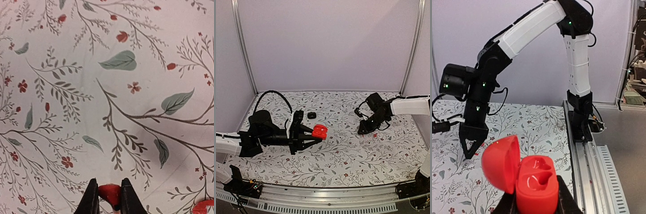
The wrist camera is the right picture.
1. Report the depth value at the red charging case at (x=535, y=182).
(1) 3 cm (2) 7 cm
(2)
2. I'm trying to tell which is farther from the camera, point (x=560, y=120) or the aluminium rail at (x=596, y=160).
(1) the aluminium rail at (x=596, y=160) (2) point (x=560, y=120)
(2)
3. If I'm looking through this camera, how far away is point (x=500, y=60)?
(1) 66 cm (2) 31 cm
(2)
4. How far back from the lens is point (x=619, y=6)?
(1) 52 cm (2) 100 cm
(1)
